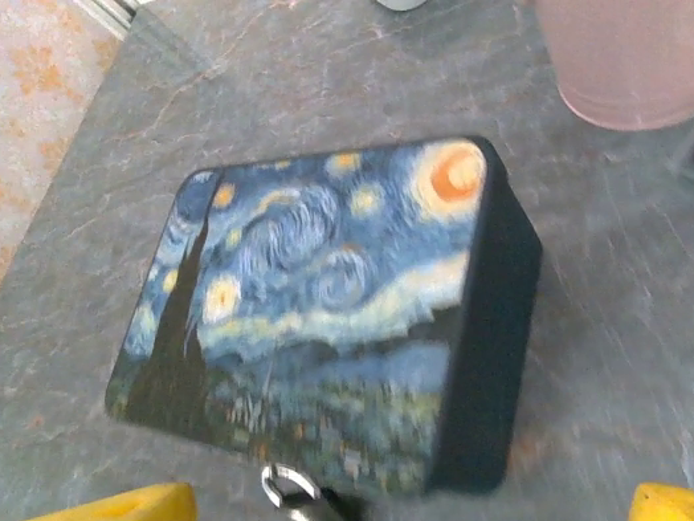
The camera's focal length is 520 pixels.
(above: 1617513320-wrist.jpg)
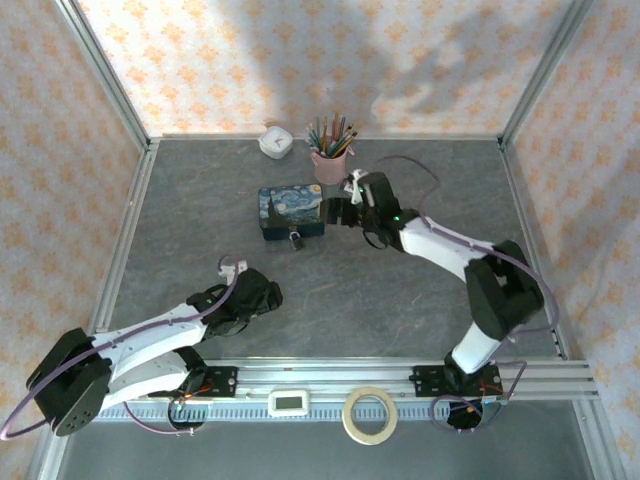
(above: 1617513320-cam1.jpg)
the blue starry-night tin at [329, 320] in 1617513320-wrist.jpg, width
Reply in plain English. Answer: 18.2 centimetres, roughly.
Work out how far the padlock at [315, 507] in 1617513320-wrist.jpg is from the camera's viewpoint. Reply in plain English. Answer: The depth is 21.9 centimetres.
